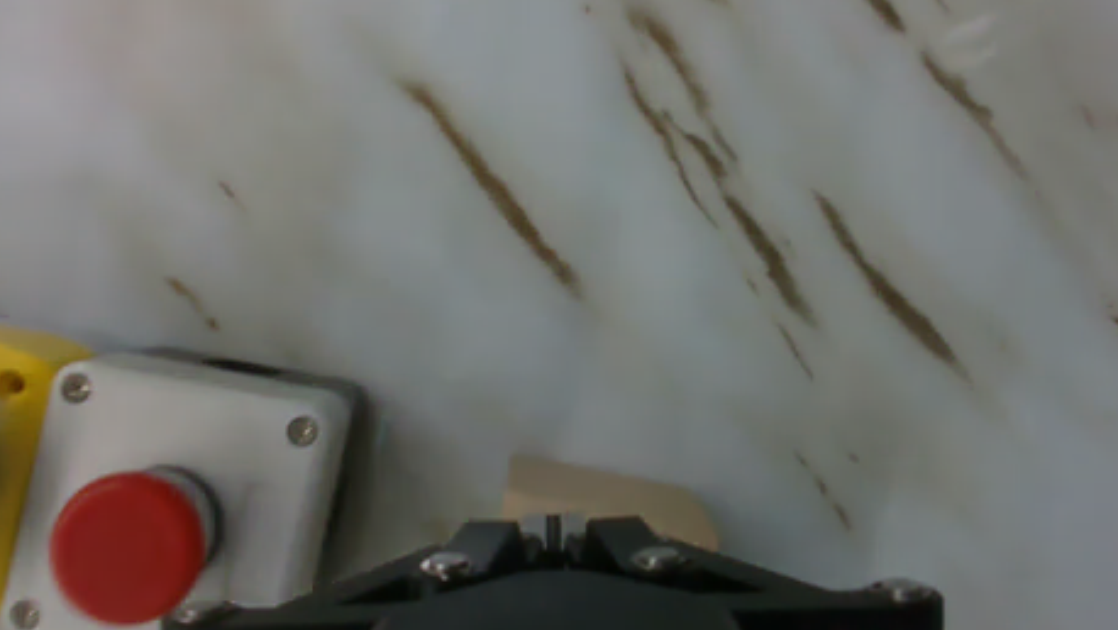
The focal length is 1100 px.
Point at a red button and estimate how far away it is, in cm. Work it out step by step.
Position in the image: (130, 545)
Edge pixels: (87, 615), (166, 483)
Size in the image = √((166 - 87)² + (615 - 483)²) = 154 px
True size ≈ 3.4 cm
Depth = focal length · true size / size in the image = 1100 · 3.4 / 154 = 24.3 cm
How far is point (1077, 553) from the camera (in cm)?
35.8
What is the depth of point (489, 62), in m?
0.357
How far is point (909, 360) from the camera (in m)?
0.359
